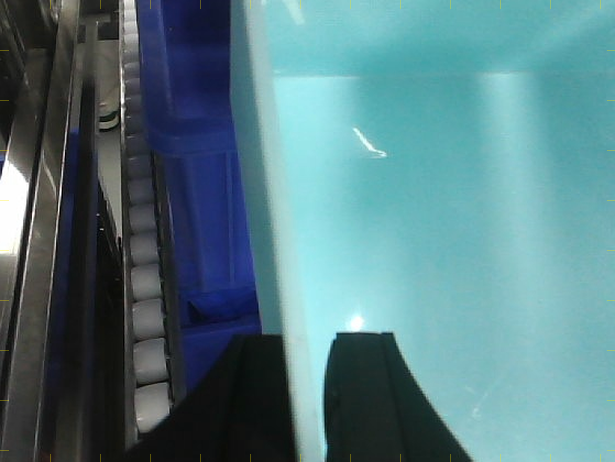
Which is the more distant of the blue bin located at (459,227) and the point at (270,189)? blue bin located at (459,227)
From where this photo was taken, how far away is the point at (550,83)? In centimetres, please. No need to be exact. 26
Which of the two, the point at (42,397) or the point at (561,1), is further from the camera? point at (42,397)
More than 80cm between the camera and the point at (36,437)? no
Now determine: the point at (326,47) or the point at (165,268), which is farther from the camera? point at (165,268)
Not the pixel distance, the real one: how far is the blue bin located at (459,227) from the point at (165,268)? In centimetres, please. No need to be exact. 30
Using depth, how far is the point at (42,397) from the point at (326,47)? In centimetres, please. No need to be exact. 30
